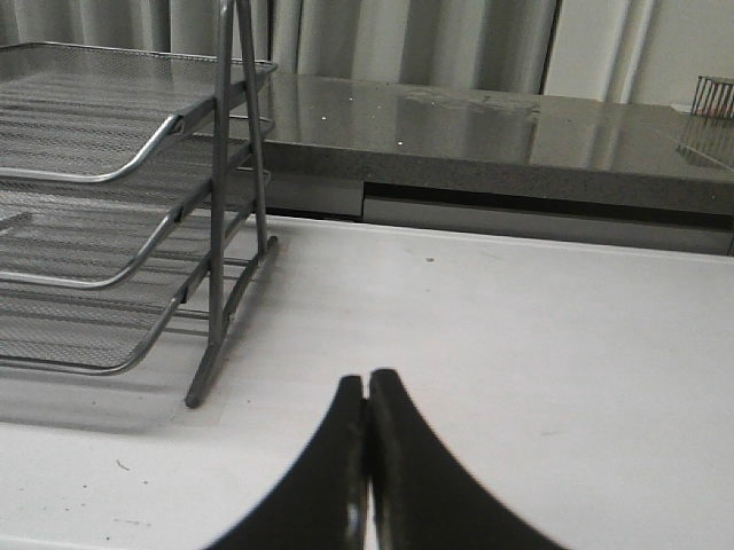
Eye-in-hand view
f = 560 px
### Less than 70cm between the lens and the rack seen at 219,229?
Yes.

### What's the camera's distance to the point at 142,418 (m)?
0.372

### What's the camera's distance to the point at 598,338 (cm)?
50.8

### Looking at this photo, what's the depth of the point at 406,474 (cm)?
7.5

